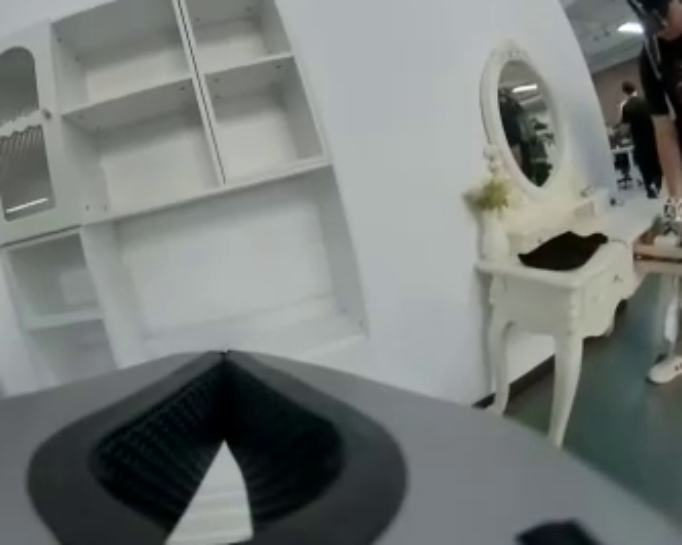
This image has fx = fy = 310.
depth offset the spot at (x=416, y=31) relative to the spot at (x=158, y=238): 18.1 cm
closer: the spot at (x=130, y=179) or the spot at (x=357, y=42): The spot at (x=130, y=179)
true distance the spot at (x=130, y=179) to the spot at (x=357, y=42): 96.9 cm
Distance (the spot at (x=338, y=179), the spot at (x=416, y=31)): 81.6 cm
